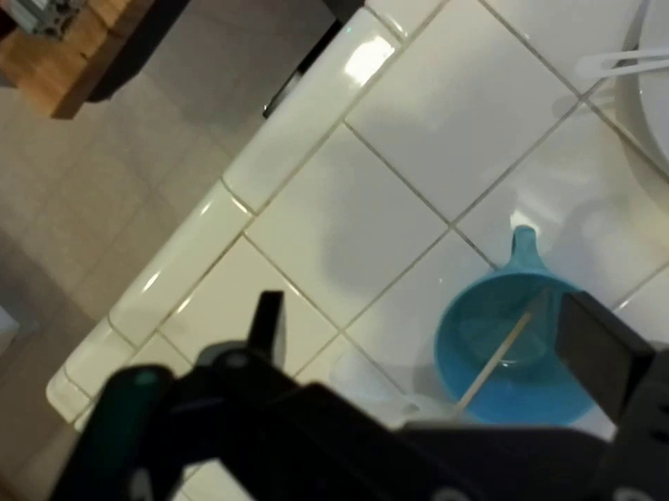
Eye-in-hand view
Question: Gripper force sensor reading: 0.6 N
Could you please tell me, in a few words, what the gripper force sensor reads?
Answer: 0.6 N

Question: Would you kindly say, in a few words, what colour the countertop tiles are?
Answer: Glossy white

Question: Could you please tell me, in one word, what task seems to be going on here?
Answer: Stirring

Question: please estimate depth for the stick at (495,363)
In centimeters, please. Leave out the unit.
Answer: 31.6

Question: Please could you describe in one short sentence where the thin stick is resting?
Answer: The thin stick is resting in the blue cup.

